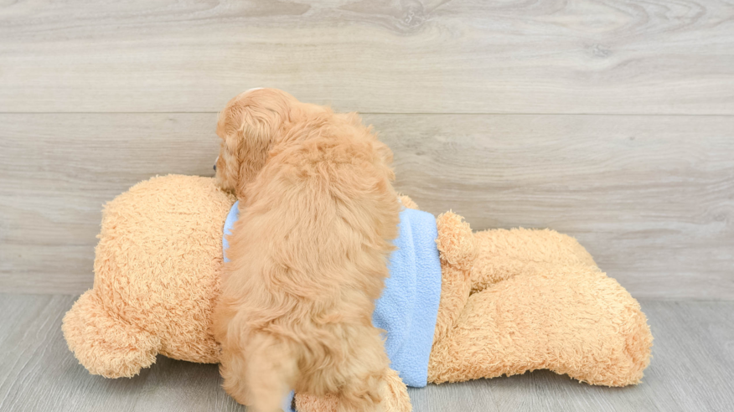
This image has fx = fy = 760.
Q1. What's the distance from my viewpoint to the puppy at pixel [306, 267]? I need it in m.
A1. 0.573 metres.

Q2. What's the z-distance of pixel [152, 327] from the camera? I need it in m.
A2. 0.676 metres.

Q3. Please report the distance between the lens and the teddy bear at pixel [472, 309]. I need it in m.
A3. 0.723 metres.

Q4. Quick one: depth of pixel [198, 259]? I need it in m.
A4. 0.670 metres.

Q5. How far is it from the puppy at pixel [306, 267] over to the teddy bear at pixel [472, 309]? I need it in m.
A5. 0.221 metres.

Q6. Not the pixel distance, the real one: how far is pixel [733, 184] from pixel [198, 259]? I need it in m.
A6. 0.558 metres.

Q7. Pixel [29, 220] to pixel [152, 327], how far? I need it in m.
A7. 0.247 metres.

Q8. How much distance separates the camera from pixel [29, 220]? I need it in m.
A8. 0.827 metres.

